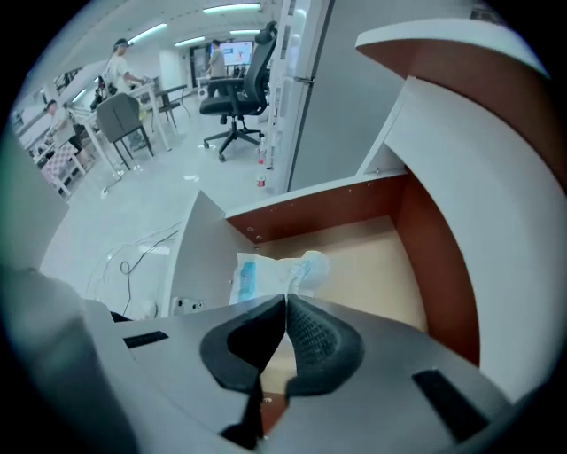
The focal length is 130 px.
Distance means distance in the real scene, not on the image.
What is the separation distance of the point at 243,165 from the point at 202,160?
452mm

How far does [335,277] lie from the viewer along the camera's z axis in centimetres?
21.4

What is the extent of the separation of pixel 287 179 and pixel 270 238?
1.417 ft

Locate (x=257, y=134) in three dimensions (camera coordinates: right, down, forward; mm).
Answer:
(-351, -1163, 1491)

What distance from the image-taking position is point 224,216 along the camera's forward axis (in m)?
0.214

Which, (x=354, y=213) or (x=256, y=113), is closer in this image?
(x=354, y=213)

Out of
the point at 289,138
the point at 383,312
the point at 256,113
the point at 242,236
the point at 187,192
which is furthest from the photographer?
the point at 256,113

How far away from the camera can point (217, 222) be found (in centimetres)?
19.8

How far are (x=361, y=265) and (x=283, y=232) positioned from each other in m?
0.155

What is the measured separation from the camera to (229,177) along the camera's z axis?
105.5 centimetres

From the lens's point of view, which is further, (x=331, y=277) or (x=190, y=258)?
(x=331, y=277)

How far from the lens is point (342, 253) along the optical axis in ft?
0.756

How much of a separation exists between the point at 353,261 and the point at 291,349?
18.3 cm

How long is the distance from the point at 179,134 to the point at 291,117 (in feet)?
6.965

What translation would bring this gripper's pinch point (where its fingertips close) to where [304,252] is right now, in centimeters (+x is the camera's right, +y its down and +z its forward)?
(4.3, -0.4, 14.4)

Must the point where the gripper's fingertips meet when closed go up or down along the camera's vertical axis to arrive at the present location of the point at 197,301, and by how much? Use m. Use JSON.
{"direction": "down", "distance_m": 0.038}

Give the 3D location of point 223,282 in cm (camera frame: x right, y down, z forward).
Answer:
(-9.6, 8.8, 19.0)

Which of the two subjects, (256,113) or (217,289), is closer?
(217,289)

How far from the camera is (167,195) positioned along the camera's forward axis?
88.3 cm

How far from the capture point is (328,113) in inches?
14.85

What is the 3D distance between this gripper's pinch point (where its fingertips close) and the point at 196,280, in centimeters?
10.9

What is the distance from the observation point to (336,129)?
42.6 centimetres

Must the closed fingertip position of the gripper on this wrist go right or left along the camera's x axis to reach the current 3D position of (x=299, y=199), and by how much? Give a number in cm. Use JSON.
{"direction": "right", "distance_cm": 2.8}

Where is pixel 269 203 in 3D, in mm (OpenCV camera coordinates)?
(-22, -33, 195)

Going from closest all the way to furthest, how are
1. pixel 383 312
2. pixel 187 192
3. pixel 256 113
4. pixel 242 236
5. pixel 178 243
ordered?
pixel 178 243, pixel 383 312, pixel 242 236, pixel 187 192, pixel 256 113

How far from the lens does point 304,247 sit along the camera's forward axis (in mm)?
255

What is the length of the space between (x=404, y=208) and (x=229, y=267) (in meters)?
0.308
